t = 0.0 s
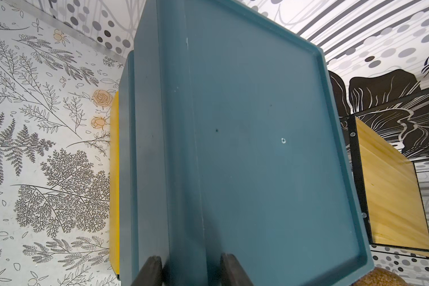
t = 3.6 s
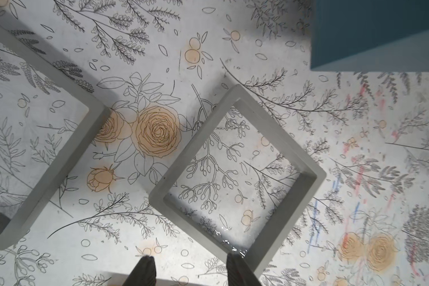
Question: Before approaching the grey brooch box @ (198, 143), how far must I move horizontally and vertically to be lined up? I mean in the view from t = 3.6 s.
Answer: 0.8 centimetres to the right, then 2.9 centimetres up

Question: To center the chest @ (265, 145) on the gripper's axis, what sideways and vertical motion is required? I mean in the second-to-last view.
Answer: 5.7 centimetres to the right, then 3.1 centimetres up

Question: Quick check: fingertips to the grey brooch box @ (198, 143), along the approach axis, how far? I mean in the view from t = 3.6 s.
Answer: ~7.2 centimetres

